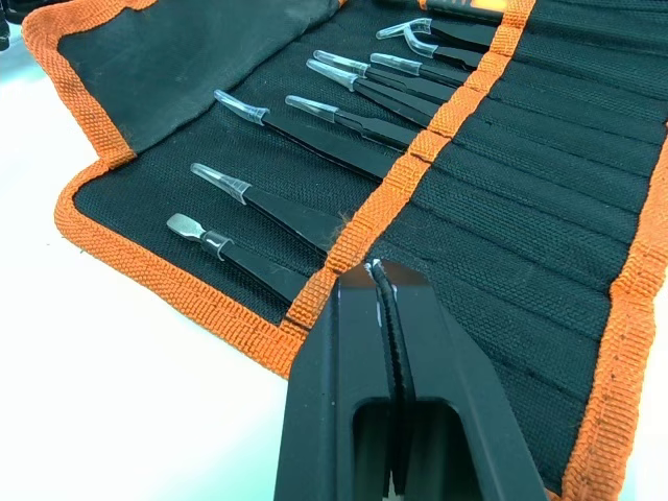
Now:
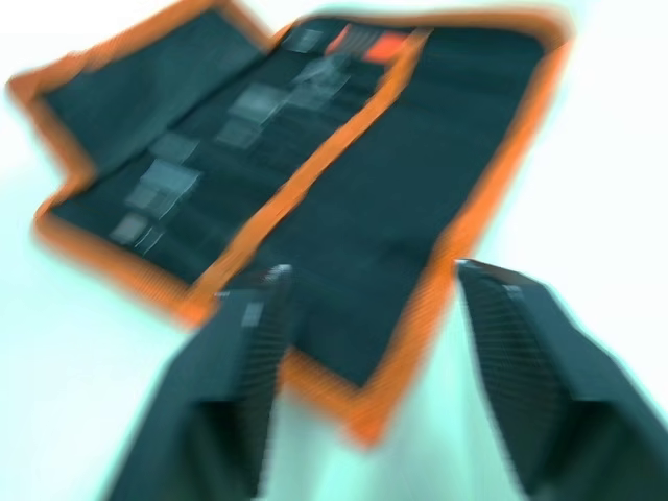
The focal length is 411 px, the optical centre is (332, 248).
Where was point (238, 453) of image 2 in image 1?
on the gripper
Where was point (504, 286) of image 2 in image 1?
on the gripper
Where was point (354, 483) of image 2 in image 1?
out of view
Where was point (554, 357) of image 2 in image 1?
on the gripper
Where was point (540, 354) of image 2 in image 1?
on the gripper
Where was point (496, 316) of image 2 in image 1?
on the gripper
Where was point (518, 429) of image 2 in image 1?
on the gripper
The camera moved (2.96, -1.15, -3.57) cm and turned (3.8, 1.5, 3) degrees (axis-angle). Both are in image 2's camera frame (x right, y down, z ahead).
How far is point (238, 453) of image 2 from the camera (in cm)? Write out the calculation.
In image 1: it moves with the camera, so can't triangulate
Estimated depth ≈ 6.4 cm
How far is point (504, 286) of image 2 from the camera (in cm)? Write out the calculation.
In image 1: it moves with the camera, so can't triangulate
Estimated depth ≈ 7.5 cm
